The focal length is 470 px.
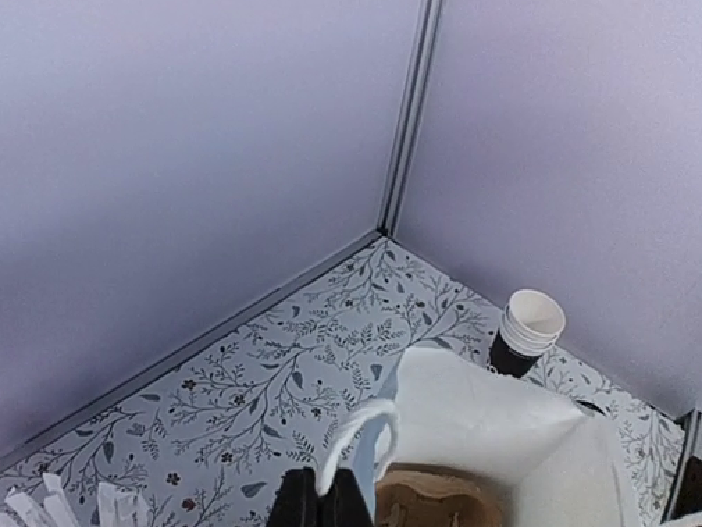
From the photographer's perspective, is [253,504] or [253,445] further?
[253,445]

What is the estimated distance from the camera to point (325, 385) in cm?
66.1

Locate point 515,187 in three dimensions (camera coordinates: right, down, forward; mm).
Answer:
(285, -130, 782)

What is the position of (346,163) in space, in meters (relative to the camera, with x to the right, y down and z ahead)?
(-0.006, -0.167, 0.779)

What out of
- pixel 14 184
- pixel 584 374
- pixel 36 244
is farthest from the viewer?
pixel 584 374

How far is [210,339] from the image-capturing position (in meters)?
0.69

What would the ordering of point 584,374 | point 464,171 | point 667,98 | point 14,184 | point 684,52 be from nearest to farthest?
point 14,184 → point 684,52 → point 667,98 → point 584,374 → point 464,171

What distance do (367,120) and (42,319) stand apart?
1.878ft

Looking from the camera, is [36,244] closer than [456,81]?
Yes

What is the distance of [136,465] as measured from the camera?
1.687ft

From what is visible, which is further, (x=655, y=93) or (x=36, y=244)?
(x=655, y=93)

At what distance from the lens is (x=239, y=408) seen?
1.999 ft

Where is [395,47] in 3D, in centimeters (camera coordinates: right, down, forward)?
(7.7, -35.0, 71.8)

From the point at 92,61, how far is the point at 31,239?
0.19 meters

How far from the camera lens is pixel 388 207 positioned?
3.175 ft

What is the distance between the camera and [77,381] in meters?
0.53

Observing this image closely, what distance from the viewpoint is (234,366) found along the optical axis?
661 mm

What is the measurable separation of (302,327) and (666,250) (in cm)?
60.0

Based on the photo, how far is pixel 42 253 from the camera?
1.367 ft

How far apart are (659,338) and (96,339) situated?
0.88 meters

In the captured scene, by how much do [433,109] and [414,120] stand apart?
0.139ft

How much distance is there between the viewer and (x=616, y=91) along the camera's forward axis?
59.7 centimetres

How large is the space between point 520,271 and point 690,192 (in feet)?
1.14
